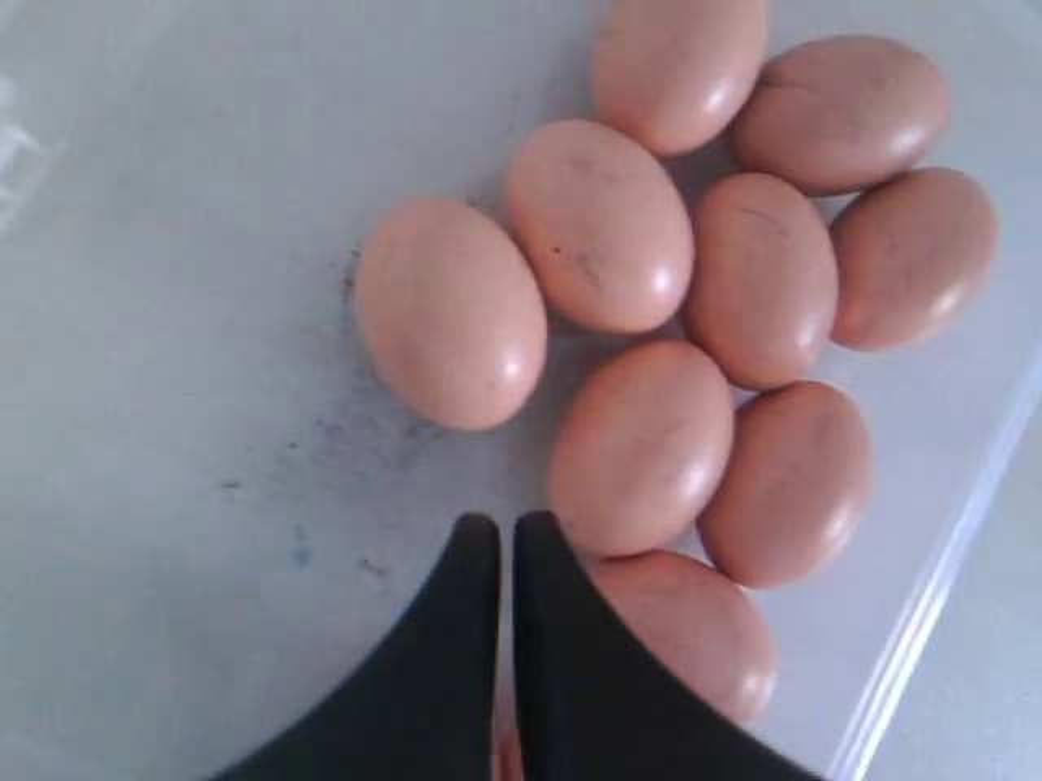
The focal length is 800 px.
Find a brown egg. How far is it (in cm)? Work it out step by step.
Location: (450, 309)
Opposite edges: (398, 209), (503, 420)
Span in the image = √((503 − 398)² + (420 − 209)²) = 236 px
Real span ≈ 5.6 cm
Distance = focal length × real span ÷ span in the image = 800 × 5.6 ÷ 236 = 19.0 cm
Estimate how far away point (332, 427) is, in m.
0.214
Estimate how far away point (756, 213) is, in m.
0.203
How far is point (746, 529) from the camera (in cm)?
20.4
